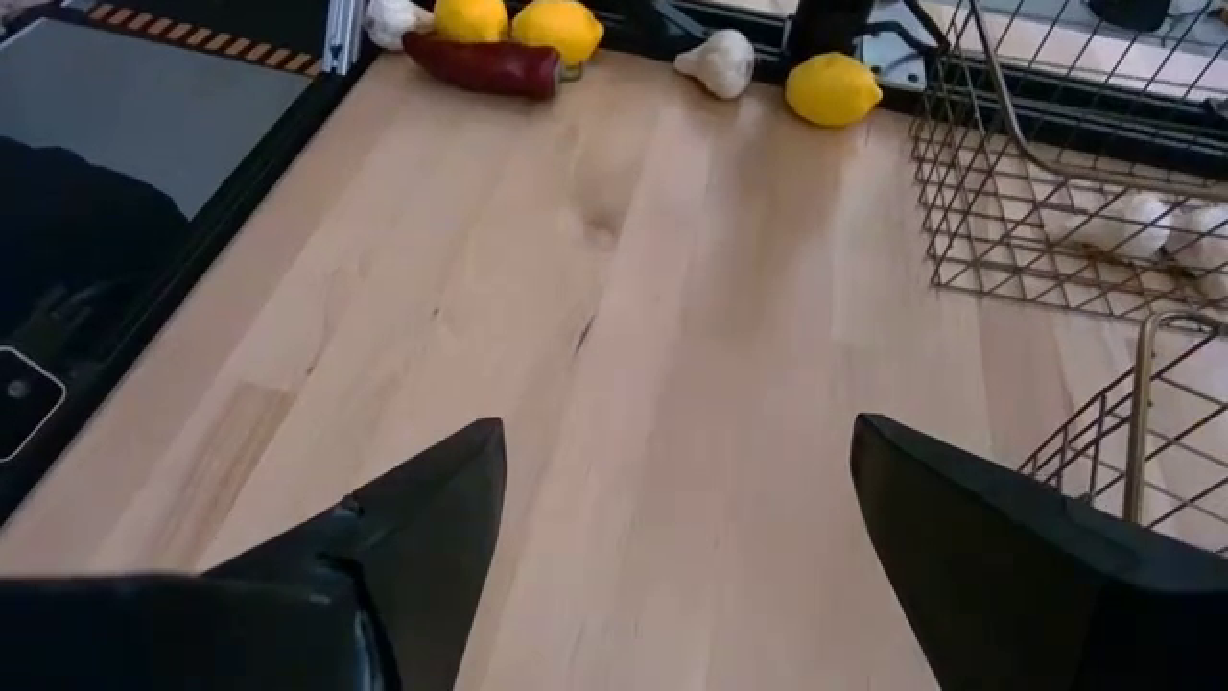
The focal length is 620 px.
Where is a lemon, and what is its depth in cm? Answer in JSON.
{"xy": [833, 95], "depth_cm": 46.9}
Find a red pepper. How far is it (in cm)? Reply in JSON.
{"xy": [492, 68], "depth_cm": 46.8}
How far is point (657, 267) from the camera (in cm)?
40.0
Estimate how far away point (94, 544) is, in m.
0.281
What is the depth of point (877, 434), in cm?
9.6
